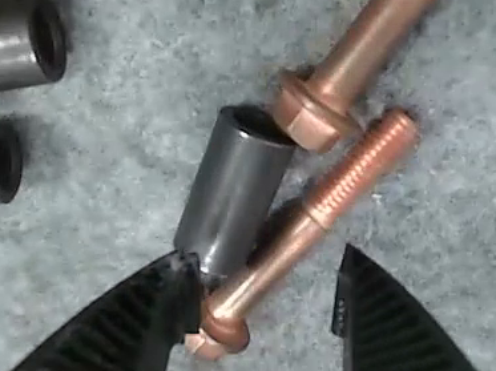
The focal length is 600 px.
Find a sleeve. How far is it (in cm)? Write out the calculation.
Pixel: (237, 186)
Edge pixels: (203, 276), (265, 110)
Size in pixels = √((265 - 203)² + (276 - 110)²) = 177 px
Physical size ≈ 4.0 cm
Depth = focal length · physical size / size in pixels = 600 · 4.0 / 177 = 13.6 cm
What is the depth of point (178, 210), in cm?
14.5
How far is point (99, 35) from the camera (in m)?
0.126
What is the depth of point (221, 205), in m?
0.128
